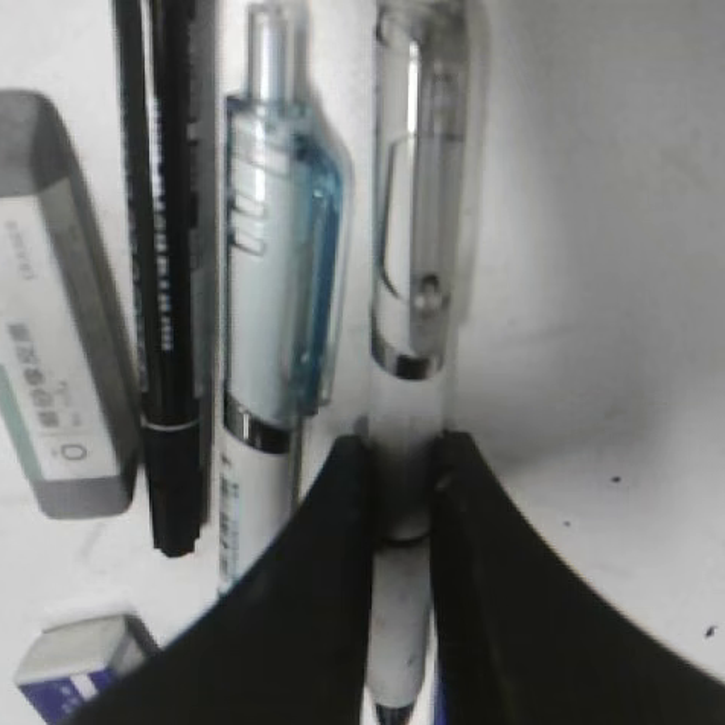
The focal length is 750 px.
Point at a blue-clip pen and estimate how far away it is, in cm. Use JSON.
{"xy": [268, 305], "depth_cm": 10.3}
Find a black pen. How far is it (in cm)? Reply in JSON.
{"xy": [174, 273], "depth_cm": 10.2}
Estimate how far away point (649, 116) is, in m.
0.097
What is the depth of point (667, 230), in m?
0.103
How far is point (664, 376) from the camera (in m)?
0.114
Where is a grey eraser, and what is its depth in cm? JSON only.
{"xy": [31, 299], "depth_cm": 10.0}
